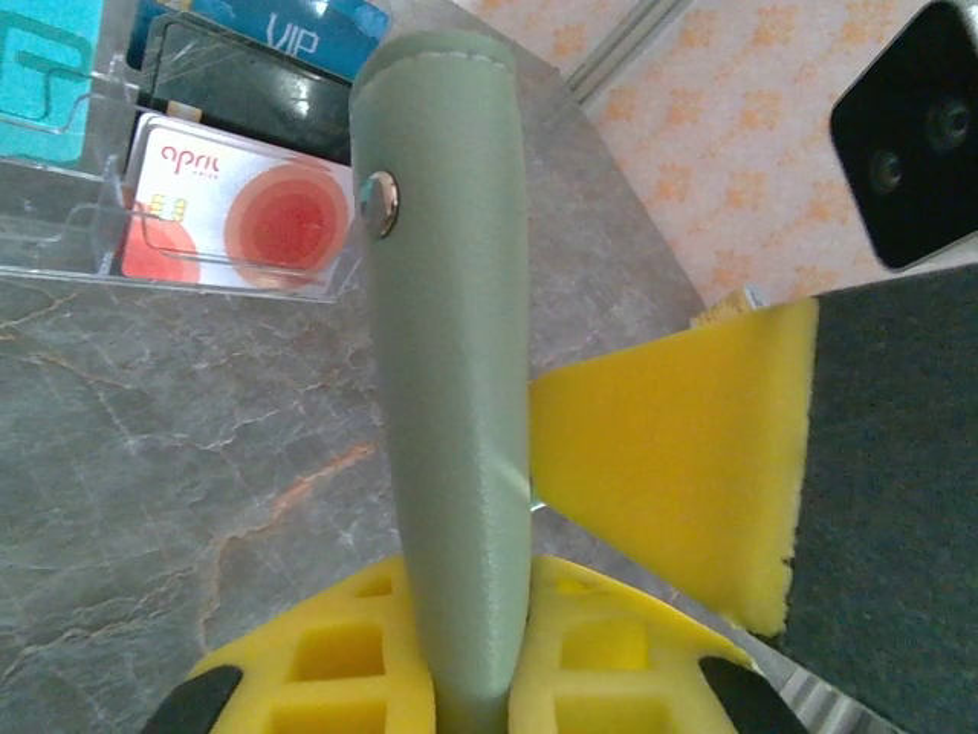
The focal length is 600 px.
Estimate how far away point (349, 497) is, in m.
0.23
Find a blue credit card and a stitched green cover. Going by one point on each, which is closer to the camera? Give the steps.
Blue credit card: pixel (330, 34), depth: about 23.7 cm
Stitched green cover: pixel (436, 118), depth: about 5.7 cm
Compare the depths: 5.7 < 23.7
Closer to the camera: stitched green cover
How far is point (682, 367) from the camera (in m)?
0.07
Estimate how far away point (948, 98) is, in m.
0.11
